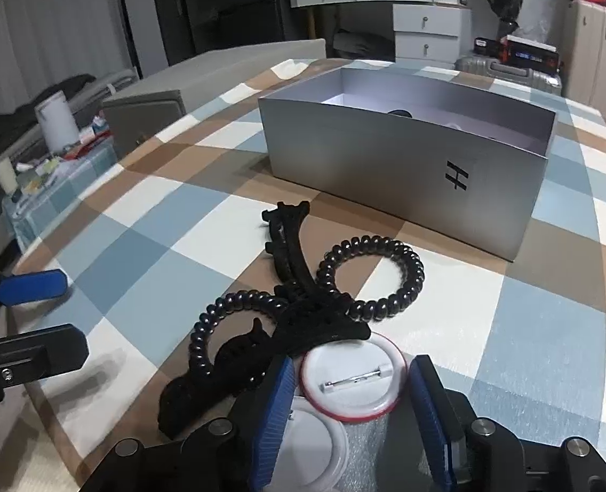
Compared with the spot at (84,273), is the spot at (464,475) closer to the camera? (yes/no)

Yes

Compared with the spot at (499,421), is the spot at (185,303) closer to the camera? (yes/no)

No

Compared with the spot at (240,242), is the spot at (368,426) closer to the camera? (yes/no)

Yes

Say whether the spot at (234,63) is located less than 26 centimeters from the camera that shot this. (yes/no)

No

